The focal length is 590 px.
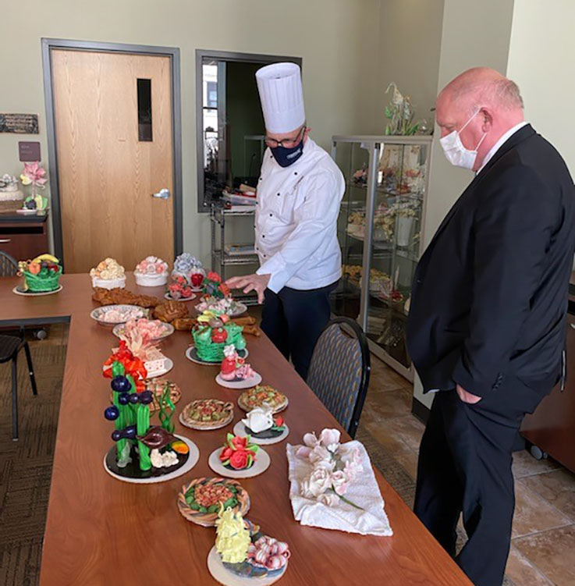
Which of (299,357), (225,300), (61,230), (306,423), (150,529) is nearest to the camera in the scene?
(150,529)

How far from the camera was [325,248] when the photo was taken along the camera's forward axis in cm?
256

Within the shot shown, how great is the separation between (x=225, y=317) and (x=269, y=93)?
1.09 m

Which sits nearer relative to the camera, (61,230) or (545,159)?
(545,159)

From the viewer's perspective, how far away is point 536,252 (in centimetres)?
142

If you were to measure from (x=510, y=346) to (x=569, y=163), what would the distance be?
4.75 ft

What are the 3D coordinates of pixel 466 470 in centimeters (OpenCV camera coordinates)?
(51, 50, 166)

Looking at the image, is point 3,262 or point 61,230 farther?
point 61,230

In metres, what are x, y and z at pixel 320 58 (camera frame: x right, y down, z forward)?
(0.26, -1.87, 4.68)

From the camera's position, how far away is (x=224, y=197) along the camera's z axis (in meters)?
4.69

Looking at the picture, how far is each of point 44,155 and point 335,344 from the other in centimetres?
329

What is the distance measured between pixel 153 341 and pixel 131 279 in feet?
3.22

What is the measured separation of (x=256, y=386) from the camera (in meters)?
1.61

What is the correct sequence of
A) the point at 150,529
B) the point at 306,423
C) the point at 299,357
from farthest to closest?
the point at 299,357 → the point at 306,423 → the point at 150,529

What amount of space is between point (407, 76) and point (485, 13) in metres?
1.93

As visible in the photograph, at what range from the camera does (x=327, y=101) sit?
479cm

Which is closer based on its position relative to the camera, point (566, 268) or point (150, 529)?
point (150, 529)

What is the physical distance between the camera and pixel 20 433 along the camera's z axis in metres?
2.83

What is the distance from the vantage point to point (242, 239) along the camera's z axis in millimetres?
4879

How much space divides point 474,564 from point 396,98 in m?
3.04

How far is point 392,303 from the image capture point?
3.89 meters

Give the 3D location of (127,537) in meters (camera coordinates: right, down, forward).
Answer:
(-0.28, 0.43, 1.04)

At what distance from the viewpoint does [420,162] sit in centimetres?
344
